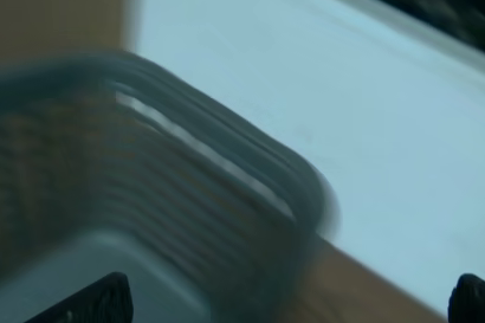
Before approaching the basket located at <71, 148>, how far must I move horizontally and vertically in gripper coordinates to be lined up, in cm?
24 left, 10 down
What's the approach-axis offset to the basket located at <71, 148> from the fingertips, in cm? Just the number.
31
